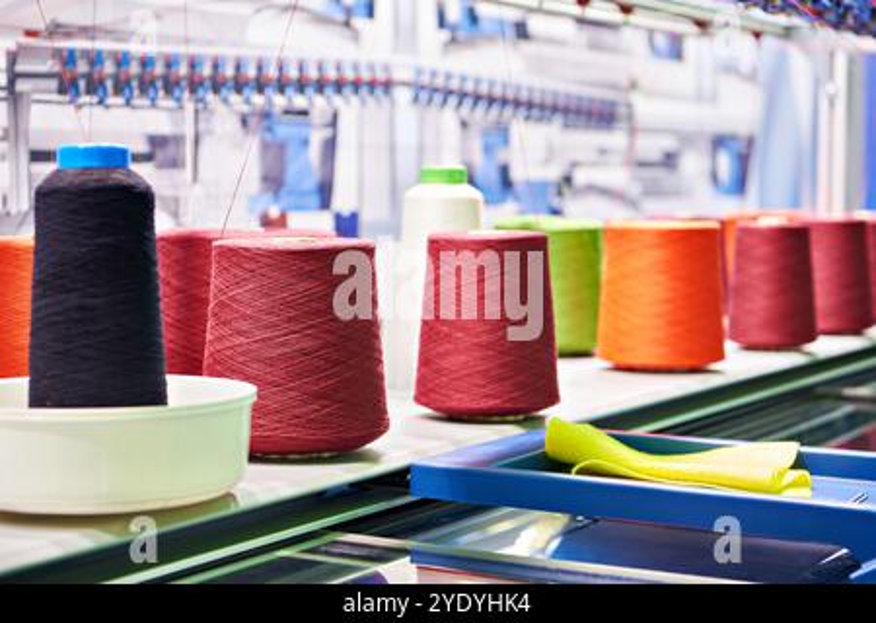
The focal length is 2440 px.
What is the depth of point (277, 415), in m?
2.257
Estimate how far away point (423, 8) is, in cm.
337.0
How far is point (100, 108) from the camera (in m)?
2.710
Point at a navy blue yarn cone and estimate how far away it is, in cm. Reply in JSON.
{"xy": [96, 287], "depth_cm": 206.2}
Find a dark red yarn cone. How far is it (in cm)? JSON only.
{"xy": [298, 345], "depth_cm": 224.3}
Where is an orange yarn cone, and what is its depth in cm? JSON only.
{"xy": [662, 296], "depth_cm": 283.9}
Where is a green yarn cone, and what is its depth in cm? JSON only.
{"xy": [571, 277], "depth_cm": 294.4}
